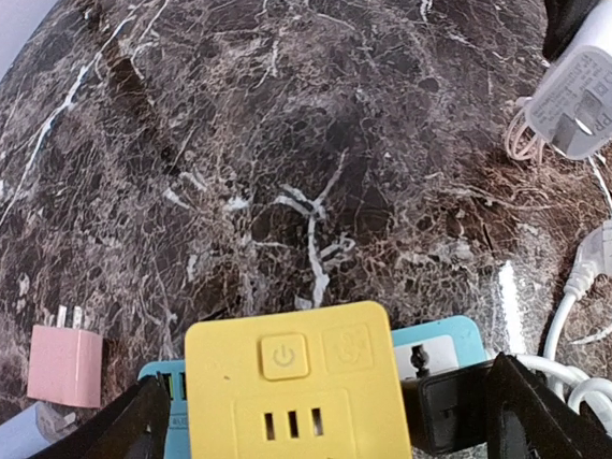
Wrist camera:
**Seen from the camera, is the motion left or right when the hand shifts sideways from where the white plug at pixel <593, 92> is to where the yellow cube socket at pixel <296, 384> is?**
Left

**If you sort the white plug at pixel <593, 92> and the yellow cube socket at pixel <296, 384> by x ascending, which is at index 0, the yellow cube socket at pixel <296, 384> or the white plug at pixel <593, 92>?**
The yellow cube socket

